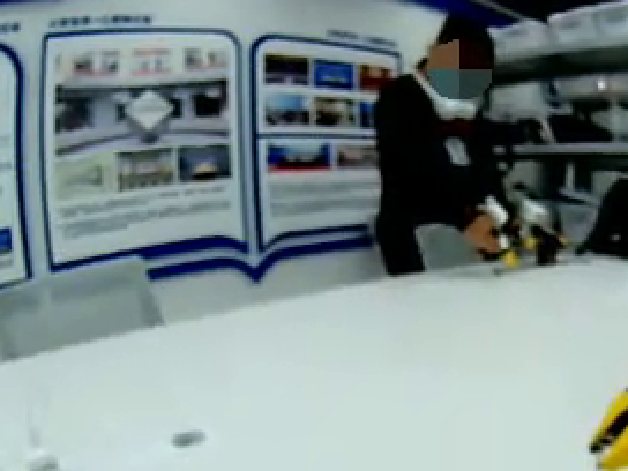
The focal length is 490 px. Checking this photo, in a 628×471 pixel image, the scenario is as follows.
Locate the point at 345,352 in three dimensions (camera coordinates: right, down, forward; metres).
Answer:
(0.049, 0.186, 0.765)

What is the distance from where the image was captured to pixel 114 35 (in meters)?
2.003

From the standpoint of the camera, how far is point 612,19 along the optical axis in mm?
1955

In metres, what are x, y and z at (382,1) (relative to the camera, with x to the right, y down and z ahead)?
(0.352, -1.453, 2.745)

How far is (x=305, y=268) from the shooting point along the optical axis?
2588 millimetres

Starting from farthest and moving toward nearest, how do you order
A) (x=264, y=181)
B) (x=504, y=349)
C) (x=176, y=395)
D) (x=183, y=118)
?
1. (x=264, y=181)
2. (x=183, y=118)
3. (x=504, y=349)
4. (x=176, y=395)

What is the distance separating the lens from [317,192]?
260.3 cm

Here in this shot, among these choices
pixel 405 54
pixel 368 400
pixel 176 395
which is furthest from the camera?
pixel 405 54

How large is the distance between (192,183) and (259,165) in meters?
0.357

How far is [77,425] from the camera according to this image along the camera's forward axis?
0.553 metres

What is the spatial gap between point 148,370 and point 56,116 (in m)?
1.621

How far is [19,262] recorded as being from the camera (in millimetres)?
1843

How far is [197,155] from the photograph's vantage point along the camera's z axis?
2261mm

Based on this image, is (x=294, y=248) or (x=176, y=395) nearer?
(x=176, y=395)

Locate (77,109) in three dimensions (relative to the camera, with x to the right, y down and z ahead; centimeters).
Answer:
(-105.0, -59.2, 194.8)

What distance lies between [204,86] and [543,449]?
2.200 meters

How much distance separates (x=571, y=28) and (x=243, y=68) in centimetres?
167.8

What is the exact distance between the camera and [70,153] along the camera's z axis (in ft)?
6.380

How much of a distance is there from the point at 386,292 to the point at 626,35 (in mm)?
1852

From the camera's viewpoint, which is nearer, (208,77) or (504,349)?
(504,349)

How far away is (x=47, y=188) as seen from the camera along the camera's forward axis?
1.899 meters

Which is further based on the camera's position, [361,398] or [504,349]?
[504,349]

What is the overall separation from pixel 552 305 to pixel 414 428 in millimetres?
627
